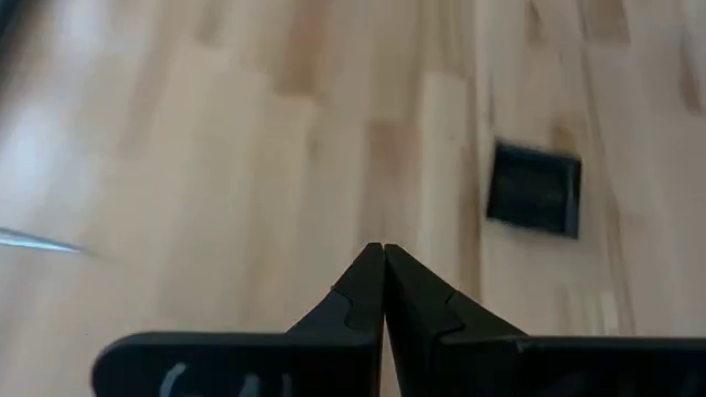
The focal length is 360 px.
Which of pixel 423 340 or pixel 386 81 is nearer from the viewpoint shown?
pixel 423 340

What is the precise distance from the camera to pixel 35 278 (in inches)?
9.70

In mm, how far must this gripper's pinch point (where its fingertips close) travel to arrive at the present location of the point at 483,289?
155

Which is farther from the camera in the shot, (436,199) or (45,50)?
(45,50)

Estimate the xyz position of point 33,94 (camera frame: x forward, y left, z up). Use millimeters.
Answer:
(296, 269, 90)

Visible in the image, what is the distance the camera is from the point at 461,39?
307mm

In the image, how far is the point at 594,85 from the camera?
29.0 cm

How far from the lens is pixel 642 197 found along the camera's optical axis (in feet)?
0.845

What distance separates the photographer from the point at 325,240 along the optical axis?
25.2 cm

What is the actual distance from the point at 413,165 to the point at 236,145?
137mm

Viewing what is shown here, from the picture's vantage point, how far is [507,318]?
233mm

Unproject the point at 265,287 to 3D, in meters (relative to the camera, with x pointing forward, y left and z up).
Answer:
(0.243, 0.061, -0.058)

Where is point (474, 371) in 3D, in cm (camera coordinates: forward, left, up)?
(4.8, -1.6, -2.3)

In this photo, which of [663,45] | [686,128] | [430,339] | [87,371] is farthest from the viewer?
[663,45]

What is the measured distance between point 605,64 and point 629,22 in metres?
0.054

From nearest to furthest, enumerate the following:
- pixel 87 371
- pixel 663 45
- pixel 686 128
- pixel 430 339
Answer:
pixel 430 339 → pixel 87 371 → pixel 686 128 → pixel 663 45

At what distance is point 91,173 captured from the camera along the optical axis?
272 millimetres

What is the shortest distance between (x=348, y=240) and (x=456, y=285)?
0.079m

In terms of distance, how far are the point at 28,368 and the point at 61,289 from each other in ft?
0.164

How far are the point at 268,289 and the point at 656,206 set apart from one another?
28.3 cm

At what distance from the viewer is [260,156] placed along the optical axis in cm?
27.5

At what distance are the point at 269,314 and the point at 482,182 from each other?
6.99 inches

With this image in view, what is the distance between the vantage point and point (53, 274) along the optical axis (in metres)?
0.247

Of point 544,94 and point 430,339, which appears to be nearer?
point 430,339

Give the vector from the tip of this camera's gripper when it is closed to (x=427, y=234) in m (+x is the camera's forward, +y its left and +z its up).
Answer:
(0.143, -0.041, -0.004)

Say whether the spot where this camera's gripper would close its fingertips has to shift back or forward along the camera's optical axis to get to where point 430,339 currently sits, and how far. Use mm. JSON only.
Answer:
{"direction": "back", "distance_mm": 46}

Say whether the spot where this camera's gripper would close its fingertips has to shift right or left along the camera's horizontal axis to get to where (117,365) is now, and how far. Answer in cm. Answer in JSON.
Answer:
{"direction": "left", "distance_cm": 3.3}
